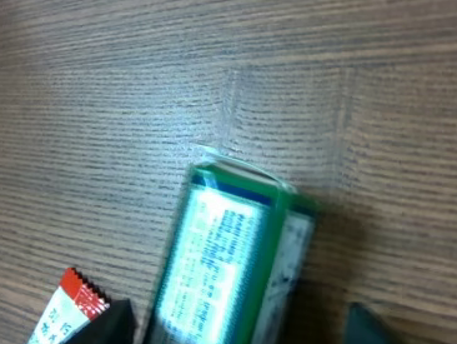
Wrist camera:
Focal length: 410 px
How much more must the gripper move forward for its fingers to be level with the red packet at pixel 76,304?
Looks like 34 mm.
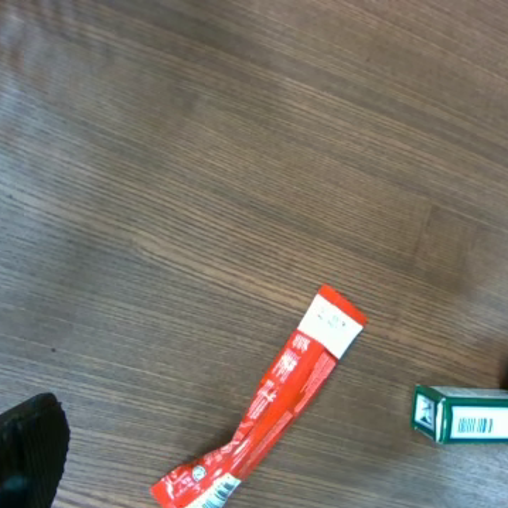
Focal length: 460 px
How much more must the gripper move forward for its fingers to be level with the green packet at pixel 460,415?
Looks like 118 mm.
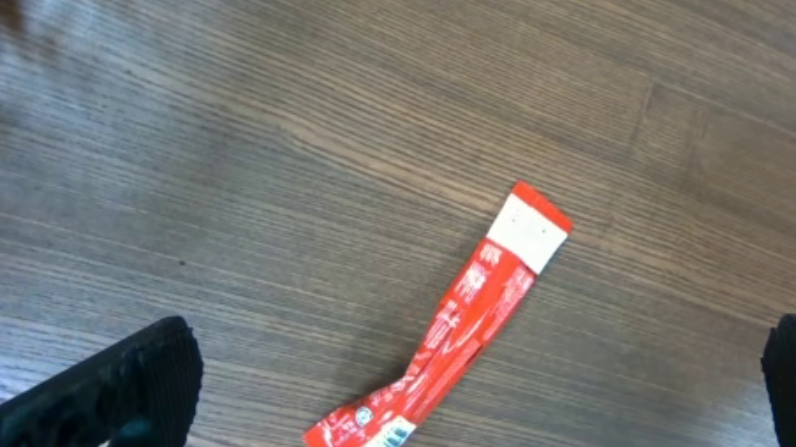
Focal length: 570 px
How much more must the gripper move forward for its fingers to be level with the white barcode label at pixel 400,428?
Looks like 93 mm.
